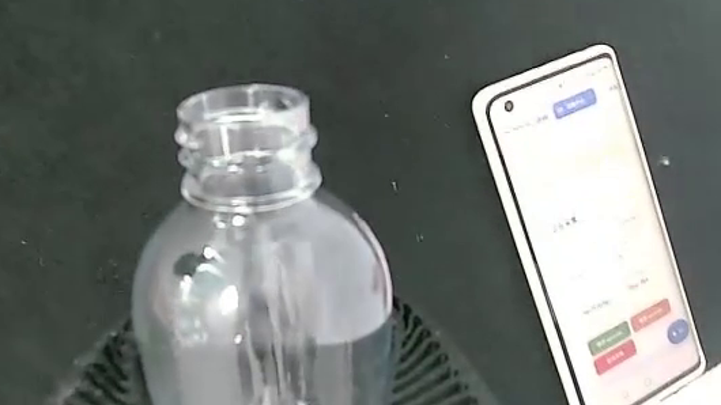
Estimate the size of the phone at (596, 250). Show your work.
Physical size ≈ 16.2 cm
Opposite edges: (539, 67), (645, 403)
Apparent size = √((645 - 539)² + (403 - 67)²) = 352 px
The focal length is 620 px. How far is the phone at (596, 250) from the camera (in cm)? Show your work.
Depth = focal length × physical size / apparent size = 620 × 16.2 / 352 = 28.5 cm
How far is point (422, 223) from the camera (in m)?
0.250
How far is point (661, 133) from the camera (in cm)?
28.6
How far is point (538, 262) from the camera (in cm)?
26.6
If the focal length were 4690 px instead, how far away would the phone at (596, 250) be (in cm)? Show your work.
Depth = focal length × physical size / apparent size = 4690 × 16.2 / 352 = 215.8 cm
